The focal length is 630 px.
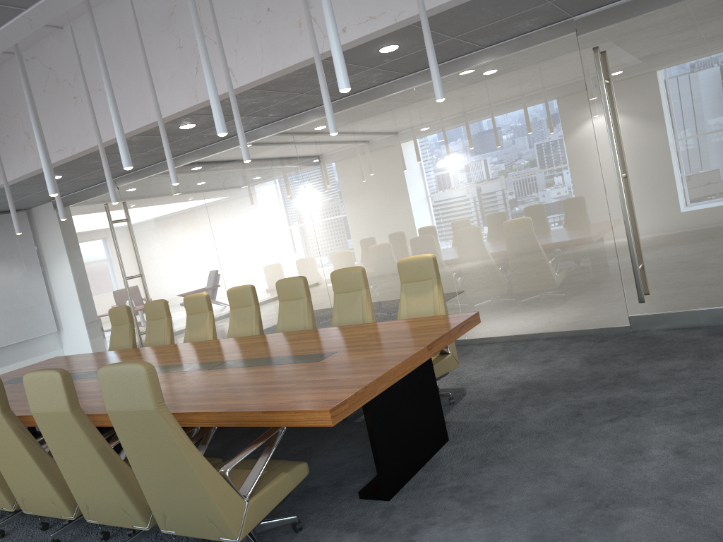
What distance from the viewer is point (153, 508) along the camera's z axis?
148 inches

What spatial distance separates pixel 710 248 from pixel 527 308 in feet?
6.80

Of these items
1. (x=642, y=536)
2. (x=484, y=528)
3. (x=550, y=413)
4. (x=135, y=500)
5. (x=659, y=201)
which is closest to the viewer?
(x=642, y=536)

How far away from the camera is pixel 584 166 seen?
22.8ft

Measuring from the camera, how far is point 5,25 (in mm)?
3795

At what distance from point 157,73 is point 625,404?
589cm

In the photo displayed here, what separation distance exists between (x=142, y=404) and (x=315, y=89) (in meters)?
5.04

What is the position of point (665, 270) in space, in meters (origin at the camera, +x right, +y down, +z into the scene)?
(3.27, 0.00, 6.74)

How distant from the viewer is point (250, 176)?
946 cm

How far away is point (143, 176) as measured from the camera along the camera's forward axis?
10651mm

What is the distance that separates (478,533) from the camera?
11.7ft

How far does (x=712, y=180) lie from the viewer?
636 centimetres

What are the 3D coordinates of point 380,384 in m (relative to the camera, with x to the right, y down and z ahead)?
(0.12, 0.72, 3.95)

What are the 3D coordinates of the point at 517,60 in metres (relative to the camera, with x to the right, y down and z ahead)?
(1.77, -2.39, 7.10)

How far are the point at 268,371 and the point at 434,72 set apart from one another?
259 cm

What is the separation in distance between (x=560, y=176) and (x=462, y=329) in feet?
9.56

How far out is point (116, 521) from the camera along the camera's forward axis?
4072 millimetres

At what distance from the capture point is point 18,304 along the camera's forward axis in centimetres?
1214

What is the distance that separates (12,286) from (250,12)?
8595 millimetres

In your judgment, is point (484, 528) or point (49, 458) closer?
point (484, 528)

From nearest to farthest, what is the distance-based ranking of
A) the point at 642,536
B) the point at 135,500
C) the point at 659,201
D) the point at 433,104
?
the point at 642,536 → the point at 135,500 → the point at 659,201 → the point at 433,104

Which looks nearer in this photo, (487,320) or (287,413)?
(287,413)

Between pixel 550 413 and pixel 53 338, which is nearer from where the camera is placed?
pixel 550 413
